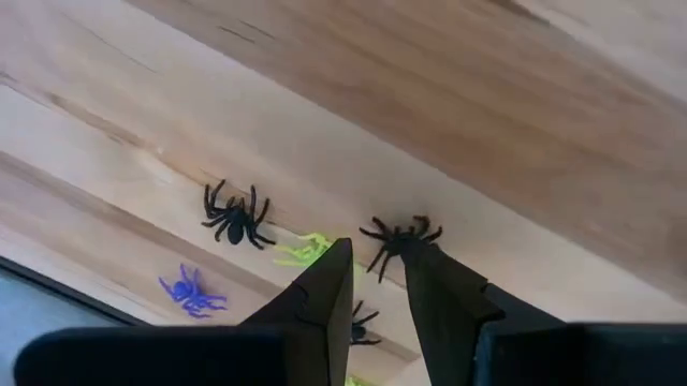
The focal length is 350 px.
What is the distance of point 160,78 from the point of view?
10.5 centimetres

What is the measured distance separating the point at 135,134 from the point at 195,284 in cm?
8.3

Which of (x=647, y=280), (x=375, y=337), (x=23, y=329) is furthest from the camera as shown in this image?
(x=23, y=329)

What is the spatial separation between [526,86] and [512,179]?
0.088 feet

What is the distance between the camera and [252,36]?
91 millimetres

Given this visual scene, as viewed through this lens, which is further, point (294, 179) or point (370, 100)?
point (294, 179)

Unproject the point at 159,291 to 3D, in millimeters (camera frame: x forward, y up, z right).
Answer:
(184, -53, -103)

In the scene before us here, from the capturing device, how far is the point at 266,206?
12.6 cm

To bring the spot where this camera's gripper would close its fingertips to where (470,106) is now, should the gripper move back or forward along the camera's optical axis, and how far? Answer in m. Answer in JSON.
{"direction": "back", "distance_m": 0.021}

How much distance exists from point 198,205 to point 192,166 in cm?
1.9

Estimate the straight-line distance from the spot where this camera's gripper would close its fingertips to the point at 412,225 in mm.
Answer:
14

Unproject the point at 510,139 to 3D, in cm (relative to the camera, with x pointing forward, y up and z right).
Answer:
(9.1, 1.4, 4.2)

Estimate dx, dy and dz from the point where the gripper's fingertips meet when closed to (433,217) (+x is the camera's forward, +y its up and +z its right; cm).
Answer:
(0.3, 1.1, 1.6)

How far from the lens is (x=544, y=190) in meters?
0.097

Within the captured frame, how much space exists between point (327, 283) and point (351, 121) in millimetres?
47

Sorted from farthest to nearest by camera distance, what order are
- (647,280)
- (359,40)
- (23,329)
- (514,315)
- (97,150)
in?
1. (23,329)
2. (97,150)
3. (647,280)
4. (359,40)
5. (514,315)

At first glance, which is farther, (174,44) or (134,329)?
(174,44)

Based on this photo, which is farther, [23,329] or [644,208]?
[23,329]

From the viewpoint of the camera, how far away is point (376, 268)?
0.133 metres

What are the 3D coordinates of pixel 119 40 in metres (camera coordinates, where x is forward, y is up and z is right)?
(0.100, 0.045, -0.068)

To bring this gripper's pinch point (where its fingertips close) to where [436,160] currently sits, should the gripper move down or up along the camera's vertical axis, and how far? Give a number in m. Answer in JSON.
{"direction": "up", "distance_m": 0.028}

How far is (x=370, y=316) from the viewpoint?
0.497 feet

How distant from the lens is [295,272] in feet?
0.480

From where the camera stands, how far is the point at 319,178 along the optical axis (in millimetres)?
113

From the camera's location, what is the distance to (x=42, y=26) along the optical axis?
10.3cm

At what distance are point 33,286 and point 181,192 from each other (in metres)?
0.162

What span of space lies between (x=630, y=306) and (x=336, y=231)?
0.102m
